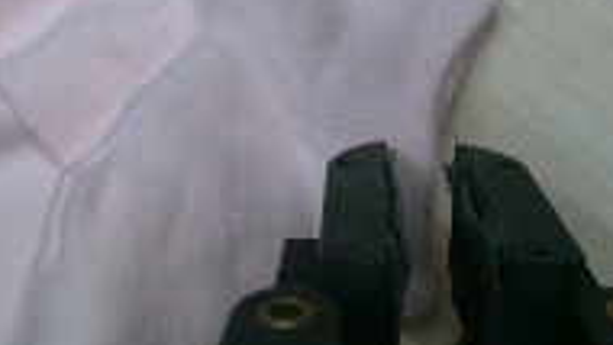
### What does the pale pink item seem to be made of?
Soft knitted fabric

### How far is the cloth @ (79,17) from where the picture was taken? Report lengths in m. Round it.
0.13 meters

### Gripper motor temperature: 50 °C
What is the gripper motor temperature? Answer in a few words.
50 °C

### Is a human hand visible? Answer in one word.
No

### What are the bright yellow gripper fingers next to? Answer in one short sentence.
The gripper fingers are black, not yellow, and they are next to a pale pink item.

